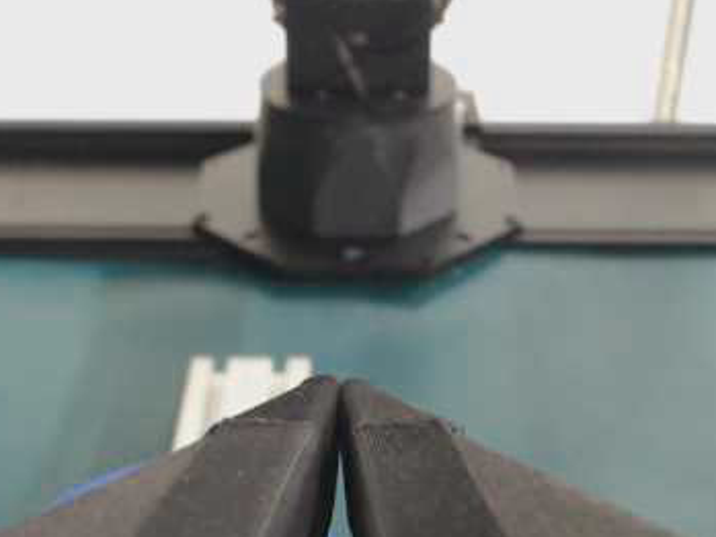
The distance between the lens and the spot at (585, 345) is 71.5cm.
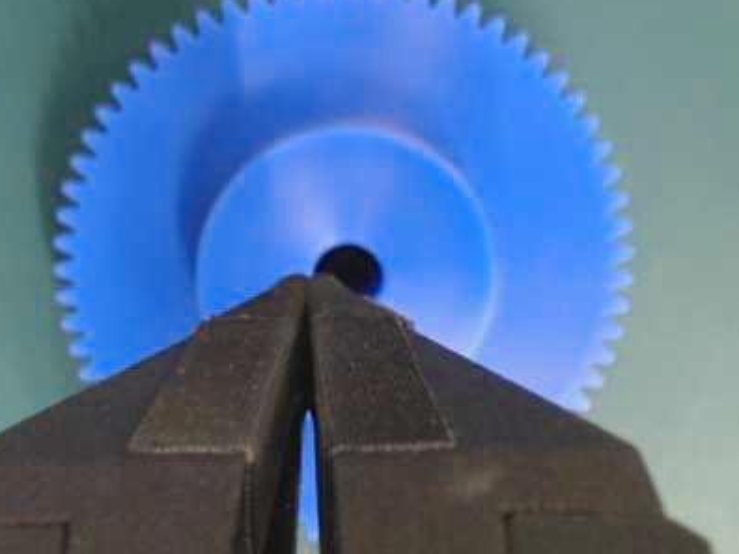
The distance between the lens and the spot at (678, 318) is 23.4cm.
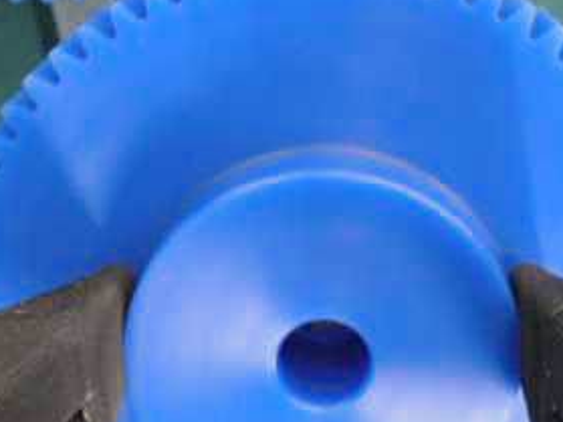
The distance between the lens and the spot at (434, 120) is 15.3cm.
